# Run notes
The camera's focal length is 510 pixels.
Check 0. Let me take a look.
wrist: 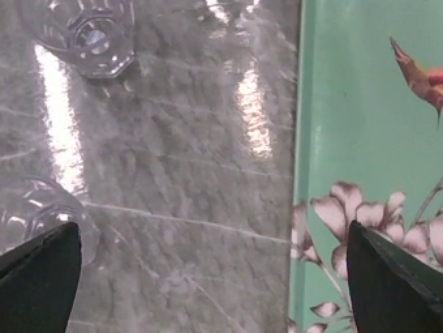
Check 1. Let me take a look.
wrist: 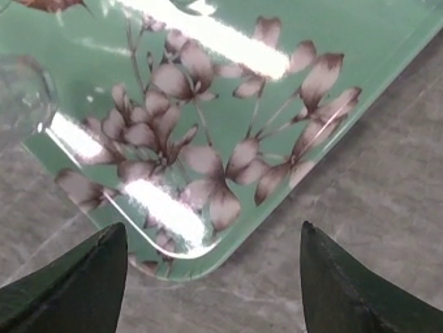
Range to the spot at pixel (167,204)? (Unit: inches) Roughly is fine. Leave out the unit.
13
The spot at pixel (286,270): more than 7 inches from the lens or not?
yes
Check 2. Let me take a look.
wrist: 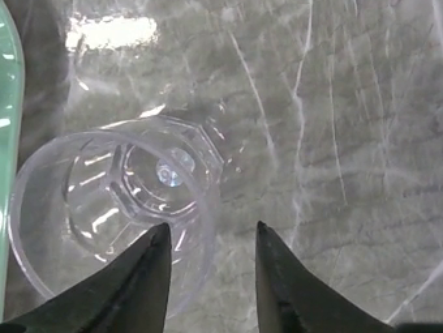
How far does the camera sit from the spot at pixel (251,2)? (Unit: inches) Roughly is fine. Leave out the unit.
8
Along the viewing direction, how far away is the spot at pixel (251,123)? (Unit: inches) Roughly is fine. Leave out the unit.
8
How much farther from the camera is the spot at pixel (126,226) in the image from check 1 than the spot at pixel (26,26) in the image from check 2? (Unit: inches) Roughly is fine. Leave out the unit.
5
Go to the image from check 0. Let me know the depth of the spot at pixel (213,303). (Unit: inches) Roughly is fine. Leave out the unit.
13
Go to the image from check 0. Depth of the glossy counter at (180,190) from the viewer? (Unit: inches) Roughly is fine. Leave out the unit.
13
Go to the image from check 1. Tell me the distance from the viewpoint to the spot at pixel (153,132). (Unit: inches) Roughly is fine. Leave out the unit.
13
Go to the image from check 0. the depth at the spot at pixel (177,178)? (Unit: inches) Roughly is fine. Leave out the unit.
13
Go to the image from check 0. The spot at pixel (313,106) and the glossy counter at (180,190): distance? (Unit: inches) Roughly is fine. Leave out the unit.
4
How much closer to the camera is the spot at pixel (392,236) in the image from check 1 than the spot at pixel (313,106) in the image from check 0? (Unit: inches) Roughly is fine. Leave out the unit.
2
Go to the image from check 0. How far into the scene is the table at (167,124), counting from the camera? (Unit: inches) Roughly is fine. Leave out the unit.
14
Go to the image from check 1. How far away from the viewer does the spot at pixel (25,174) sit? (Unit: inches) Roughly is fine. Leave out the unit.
15
